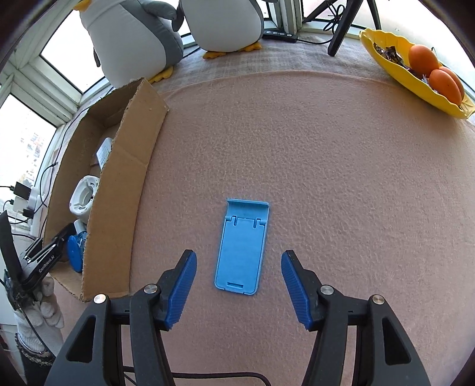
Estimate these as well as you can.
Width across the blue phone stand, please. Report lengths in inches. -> 1.5
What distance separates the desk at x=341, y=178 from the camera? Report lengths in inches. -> 5.7
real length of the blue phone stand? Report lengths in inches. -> 3.1
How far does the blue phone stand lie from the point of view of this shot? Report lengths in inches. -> 5.8
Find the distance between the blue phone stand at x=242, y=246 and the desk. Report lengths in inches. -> 4.2
